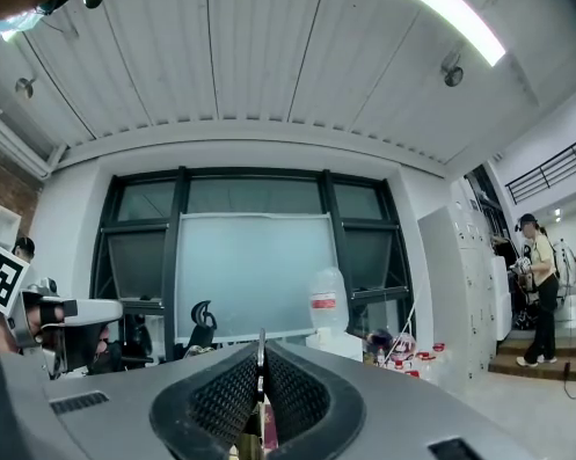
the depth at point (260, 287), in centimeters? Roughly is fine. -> 157 cm
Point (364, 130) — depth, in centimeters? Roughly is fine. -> 195 cm
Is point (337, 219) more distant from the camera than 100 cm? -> yes
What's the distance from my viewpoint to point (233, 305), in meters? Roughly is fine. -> 1.45 m
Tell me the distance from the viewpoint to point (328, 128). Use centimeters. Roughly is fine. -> 191 cm
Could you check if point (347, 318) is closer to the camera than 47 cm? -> no
